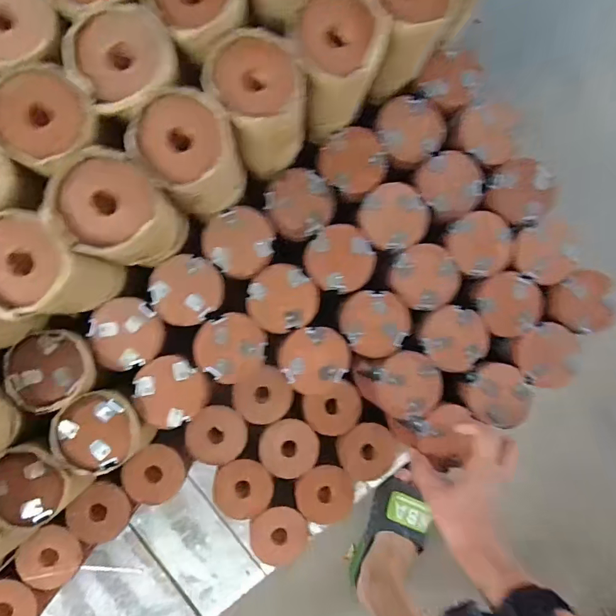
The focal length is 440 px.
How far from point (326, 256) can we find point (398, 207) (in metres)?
0.102

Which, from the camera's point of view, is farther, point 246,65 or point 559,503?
point 559,503

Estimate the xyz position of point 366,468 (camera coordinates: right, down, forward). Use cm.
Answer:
(7.9, 21.7, 59.6)

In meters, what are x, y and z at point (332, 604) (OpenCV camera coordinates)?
(0.054, 0.649, 0.966)

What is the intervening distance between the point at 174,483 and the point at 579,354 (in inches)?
20.99

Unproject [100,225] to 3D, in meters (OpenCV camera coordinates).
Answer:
(-0.179, -0.072, 0.382)

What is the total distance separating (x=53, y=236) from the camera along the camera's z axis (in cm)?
36.3

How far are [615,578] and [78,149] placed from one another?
114.7 centimetres

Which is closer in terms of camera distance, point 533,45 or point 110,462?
point 110,462

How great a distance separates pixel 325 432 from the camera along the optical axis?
59.5cm

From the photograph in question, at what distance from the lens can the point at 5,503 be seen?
45.8 cm

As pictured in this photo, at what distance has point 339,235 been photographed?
0.508 metres

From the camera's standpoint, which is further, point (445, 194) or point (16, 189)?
point (445, 194)

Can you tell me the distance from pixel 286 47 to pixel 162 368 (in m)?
0.343

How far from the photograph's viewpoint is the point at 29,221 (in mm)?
364

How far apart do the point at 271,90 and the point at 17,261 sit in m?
0.265

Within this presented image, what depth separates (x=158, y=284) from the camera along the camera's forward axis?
48.4 centimetres

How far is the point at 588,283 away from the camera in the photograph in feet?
1.742

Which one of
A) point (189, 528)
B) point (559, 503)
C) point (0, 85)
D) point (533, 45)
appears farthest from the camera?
point (533, 45)

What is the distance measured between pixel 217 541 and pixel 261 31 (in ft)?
2.196

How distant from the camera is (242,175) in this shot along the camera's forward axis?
47.9 centimetres

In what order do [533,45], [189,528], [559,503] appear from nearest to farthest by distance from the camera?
[189,528] → [559,503] → [533,45]

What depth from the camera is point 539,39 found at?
1.195 m
